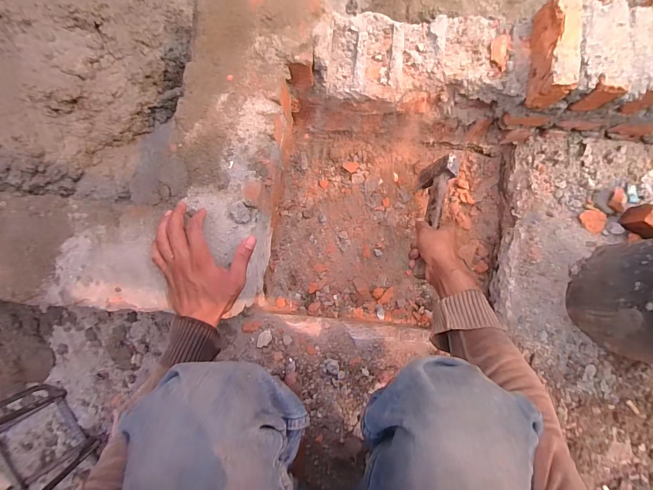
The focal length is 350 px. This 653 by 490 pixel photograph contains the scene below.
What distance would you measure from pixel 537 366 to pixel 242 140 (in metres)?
0.654

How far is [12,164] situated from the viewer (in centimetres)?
60.0

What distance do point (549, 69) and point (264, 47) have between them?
0.442 meters

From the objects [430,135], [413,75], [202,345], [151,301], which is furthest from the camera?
[430,135]

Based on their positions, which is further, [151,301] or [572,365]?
[572,365]

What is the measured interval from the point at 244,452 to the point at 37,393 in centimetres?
59.5

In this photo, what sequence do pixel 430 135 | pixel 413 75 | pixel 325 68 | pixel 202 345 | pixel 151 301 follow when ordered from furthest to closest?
pixel 430 135
pixel 413 75
pixel 325 68
pixel 151 301
pixel 202 345

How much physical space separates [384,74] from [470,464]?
0.589 meters

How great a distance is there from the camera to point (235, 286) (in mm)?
469

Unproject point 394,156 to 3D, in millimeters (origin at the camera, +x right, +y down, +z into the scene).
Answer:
(157, -207, 817)

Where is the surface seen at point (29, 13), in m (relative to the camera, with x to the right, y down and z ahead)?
(-0.525, -0.408, 0.620)

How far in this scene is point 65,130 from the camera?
64.3cm

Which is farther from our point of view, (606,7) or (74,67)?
(74,67)

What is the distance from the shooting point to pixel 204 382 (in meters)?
0.292

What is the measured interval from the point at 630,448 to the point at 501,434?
581 millimetres

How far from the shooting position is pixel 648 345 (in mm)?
498

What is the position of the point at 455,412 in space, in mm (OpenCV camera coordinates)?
(100, 129, 270)

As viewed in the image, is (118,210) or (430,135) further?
(430,135)

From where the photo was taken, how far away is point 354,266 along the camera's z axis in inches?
31.64

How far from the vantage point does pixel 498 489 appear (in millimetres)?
248

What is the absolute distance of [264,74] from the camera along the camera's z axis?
1.778ft

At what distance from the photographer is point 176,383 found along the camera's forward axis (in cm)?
29.1

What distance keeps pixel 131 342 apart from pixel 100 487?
1.014 ft
